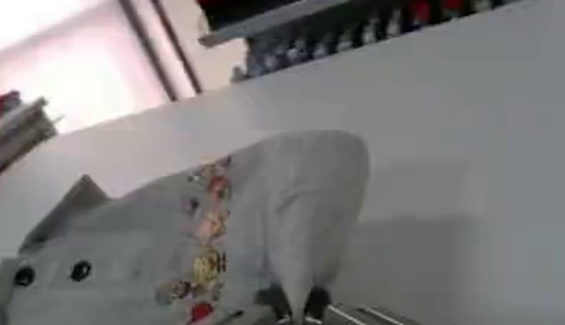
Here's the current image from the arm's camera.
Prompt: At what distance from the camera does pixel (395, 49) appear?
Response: Roughly 51.6 centimetres.

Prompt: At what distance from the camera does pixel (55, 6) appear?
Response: Roughly 237.2 centimetres.

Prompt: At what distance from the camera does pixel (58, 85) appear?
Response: Roughly 265.3 centimetres.

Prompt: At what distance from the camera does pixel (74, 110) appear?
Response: Roughly 272.5 centimetres.

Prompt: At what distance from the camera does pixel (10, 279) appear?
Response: Roughly 37.8 centimetres.

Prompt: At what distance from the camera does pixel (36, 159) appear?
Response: Roughly 74.3 centimetres.

